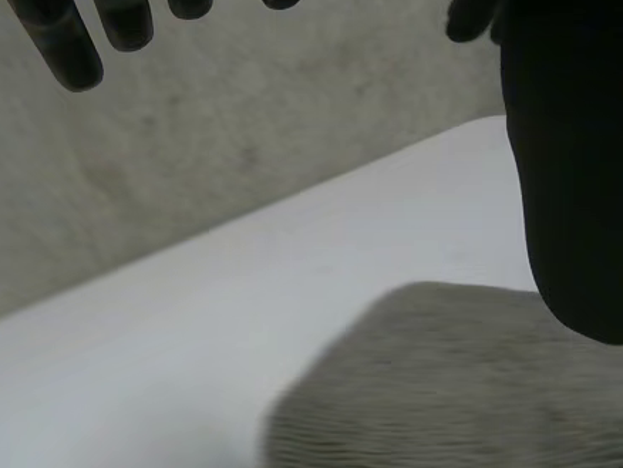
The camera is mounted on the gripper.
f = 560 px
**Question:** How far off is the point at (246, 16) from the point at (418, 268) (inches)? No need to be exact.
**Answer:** Approximately 16in

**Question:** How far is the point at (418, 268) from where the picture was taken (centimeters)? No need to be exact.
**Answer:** Approximately 48cm

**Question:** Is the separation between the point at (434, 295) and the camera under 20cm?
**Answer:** No

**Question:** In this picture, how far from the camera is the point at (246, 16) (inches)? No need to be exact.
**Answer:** Approximately 27in

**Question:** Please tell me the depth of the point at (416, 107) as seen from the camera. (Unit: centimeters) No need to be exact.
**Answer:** Approximately 87cm

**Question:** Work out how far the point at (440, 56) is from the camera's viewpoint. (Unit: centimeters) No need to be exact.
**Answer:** Approximately 89cm

